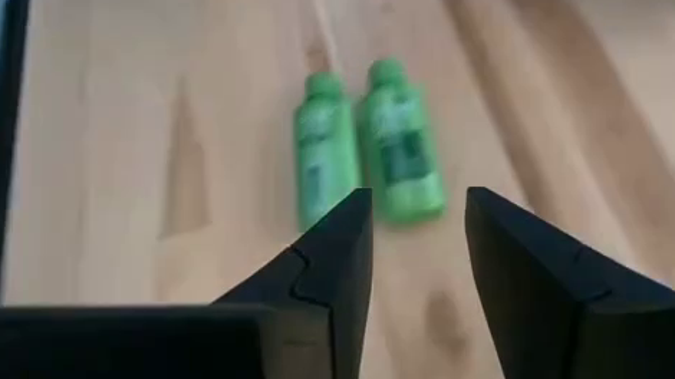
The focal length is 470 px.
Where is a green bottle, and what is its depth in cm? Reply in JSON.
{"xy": [410, 195], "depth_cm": 24.9}
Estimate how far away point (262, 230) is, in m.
0.276
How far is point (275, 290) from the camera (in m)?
0.060
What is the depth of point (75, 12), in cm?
36.9
